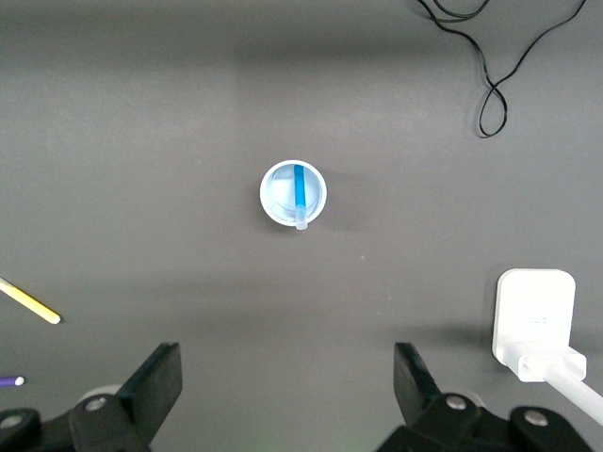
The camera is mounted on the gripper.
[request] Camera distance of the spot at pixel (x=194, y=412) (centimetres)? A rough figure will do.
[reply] Around 67 cm
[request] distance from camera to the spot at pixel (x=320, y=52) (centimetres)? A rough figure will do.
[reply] Around 56 cm
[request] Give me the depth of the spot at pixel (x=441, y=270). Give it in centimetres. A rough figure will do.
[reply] Around 61 cm
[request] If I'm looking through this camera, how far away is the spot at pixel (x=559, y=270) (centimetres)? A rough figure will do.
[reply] Around 59 cm
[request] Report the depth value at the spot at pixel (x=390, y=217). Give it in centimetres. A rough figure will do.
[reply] Around 60 cm
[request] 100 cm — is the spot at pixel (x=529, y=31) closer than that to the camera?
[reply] Yes
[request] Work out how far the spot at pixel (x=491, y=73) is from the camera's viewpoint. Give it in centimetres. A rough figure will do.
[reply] Around 55 cm
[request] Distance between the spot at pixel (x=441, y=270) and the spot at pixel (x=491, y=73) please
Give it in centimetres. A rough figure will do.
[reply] Around 32 cm
